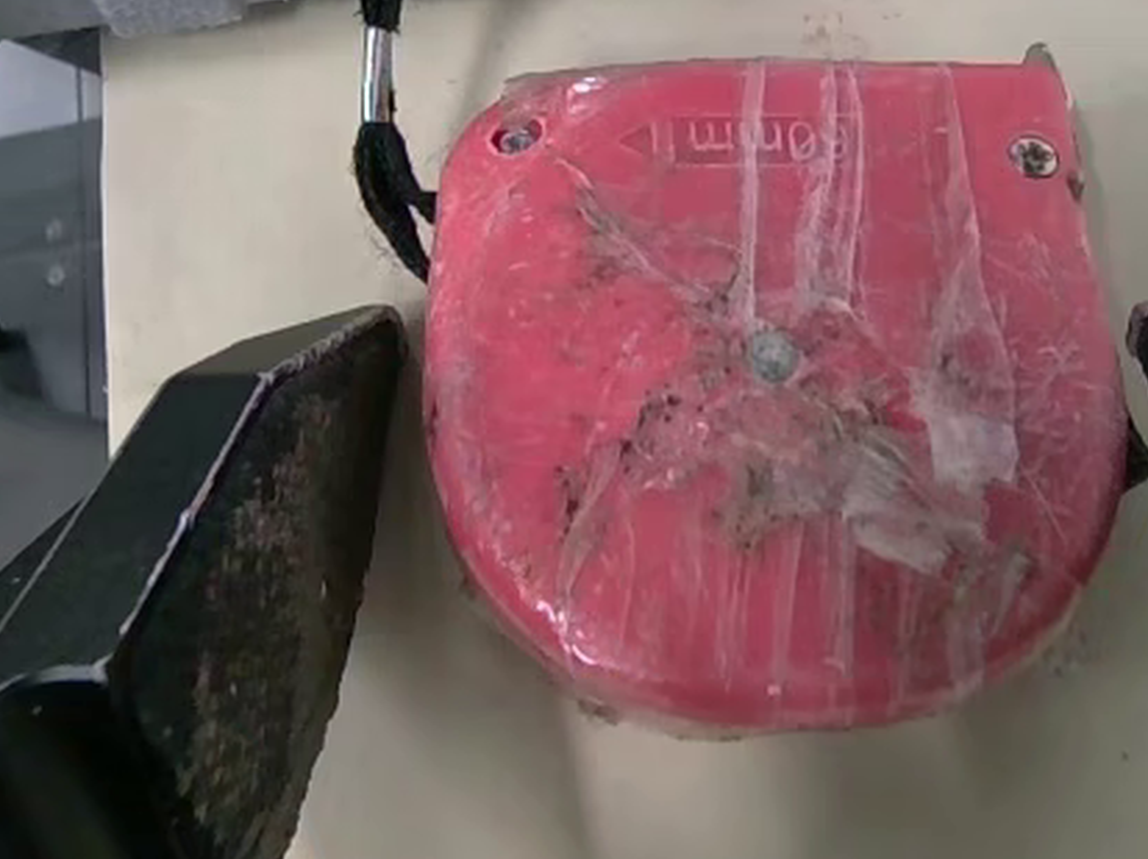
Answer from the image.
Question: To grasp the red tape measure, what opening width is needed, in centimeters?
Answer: 5.5

